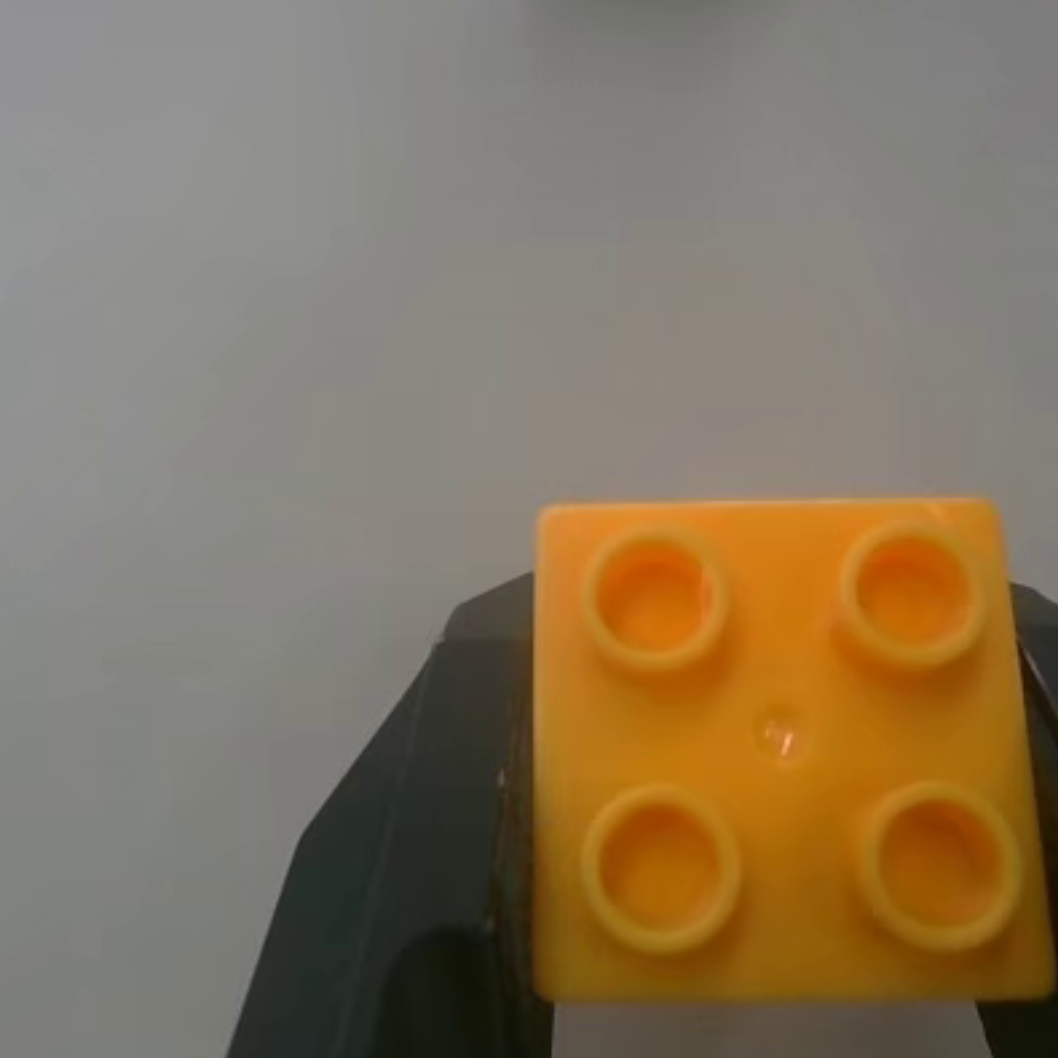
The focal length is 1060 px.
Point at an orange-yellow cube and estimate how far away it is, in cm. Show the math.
Position in the image: (786, 775)
Endpoints: (789, 503), (794, 996)
Size in pixels = sqrt((794 - 789)^2 + (996 - 503)^2) = 493 px
Actual size: about 3.2 cm
Distance from the camera = focal length * actual size / size in pixels = 1060 * 3.2 / 493 = 6.9 cm
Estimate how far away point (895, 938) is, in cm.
6.6
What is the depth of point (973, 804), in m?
0.066
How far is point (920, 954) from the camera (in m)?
0.066
